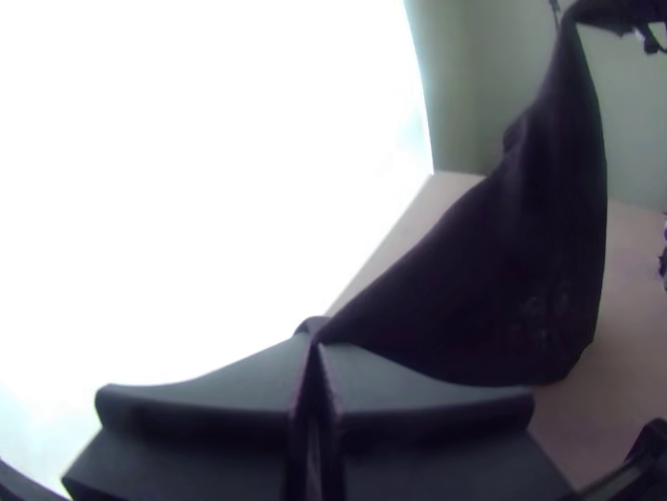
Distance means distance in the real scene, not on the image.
The straight-line distance between the spot at pixel (457, 139) and the spot at pixel (444, 117) is 21 cm.
The spot at pixel (244, 263) is at a depth of 54 cm.
The distance of the spot at pixel (50, 292) from the spot at pixel (481, 22) is about 199 cm.
The image puts the spot at pixel (457, 139) at a depth of 139 cm.
The depth of the spot at pixel (50, 292) is 28 cm.
The spot at pixel (481, 22) sits 126 cm from the camera.
